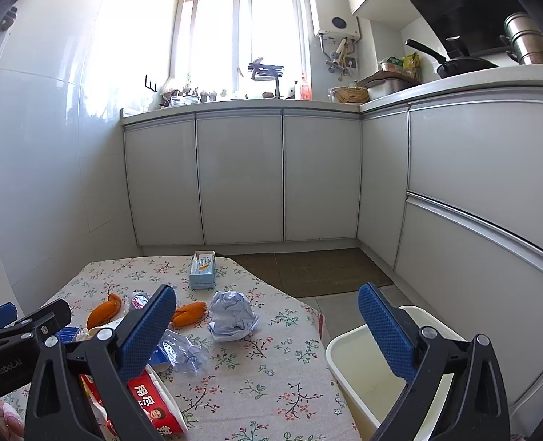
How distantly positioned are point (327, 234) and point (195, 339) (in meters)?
0.936

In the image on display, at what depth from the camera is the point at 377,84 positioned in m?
0.756

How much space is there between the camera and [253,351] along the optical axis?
282 millimetres

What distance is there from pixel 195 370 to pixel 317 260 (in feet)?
2.991

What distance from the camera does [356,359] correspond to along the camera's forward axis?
12.62 inches

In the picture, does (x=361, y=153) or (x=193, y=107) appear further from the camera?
(x=361, y=153)

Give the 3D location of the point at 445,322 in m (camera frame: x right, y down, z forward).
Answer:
(0.520, 0.300, 0.464)

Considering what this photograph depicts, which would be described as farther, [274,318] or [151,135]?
[151,135]

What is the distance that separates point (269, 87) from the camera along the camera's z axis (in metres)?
1.242

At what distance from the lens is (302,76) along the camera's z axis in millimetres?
1418

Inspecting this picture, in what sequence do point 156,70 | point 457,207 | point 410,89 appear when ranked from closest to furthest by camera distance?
point 457,207 < point 410,89 < point 156,70

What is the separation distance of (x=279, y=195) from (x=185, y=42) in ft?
5.101

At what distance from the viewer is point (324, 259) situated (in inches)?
43.13

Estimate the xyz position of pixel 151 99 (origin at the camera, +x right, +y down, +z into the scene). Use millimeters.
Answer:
(-783, -800, 1165)

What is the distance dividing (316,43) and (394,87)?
38.68 inches

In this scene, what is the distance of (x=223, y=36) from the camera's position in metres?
1.318

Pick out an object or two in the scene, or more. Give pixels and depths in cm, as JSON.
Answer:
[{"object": "cream bin", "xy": [362, 376], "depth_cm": 34.5}, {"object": "crumpled paper ball", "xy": [231, 316], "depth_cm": 29.7}]

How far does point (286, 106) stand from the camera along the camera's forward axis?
0.922 metres
